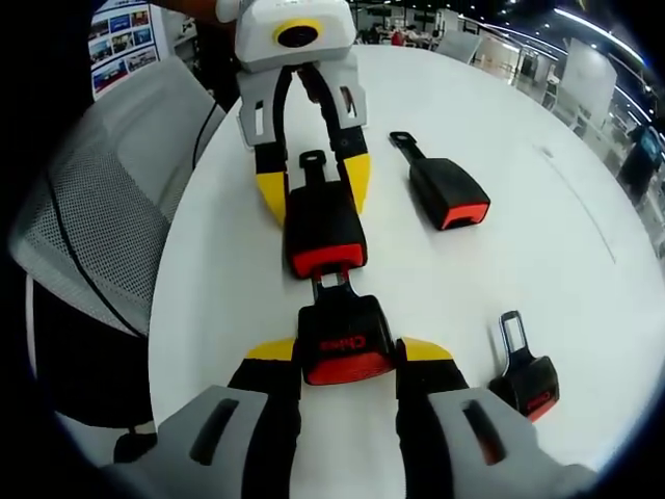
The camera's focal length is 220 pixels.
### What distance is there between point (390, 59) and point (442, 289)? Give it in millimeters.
957 mm.

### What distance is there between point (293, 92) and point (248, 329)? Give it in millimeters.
503 mm.

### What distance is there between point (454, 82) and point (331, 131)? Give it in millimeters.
652 mm.

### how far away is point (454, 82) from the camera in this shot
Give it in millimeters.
482 mm.

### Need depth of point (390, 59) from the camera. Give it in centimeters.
65.1 cm.

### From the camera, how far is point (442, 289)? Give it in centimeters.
14.2 cm.

